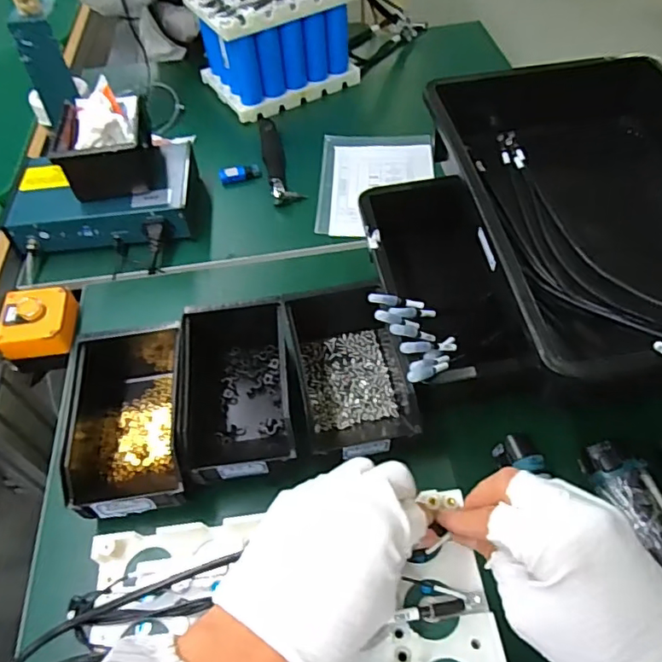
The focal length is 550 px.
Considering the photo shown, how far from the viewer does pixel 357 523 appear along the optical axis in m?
0.270

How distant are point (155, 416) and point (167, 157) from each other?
406 mm

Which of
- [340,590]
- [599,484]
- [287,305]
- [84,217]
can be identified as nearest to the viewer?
[340,590]

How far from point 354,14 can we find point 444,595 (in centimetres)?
107.5

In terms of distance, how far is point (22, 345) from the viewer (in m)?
0.612

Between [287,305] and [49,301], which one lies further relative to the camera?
[49,301]

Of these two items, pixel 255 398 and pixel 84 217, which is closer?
pixel 255 398

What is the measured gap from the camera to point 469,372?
504 mm

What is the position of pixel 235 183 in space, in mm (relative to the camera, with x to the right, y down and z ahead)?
(-142, -217, 814)

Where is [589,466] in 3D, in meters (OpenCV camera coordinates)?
(0.236, 0.124, 0.495)

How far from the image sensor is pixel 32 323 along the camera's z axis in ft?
2.030

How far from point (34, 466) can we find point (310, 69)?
2.394 feet

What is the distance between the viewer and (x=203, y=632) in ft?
0.854

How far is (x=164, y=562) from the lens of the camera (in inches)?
13.55

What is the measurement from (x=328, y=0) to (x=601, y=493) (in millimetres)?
795

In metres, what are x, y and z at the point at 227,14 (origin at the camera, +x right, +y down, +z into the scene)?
(-0.158, -0.480, 0.841)

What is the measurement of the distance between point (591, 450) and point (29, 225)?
0.693 meters

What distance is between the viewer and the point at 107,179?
706 millimetres

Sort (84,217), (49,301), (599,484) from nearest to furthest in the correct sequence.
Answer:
(599,484) → (49,301) → (84,217)

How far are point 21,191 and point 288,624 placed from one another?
69.0cm

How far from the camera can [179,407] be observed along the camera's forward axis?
1.631 feet

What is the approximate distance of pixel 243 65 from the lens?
877 millimetres

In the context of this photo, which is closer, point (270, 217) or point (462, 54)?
point (270, 217)
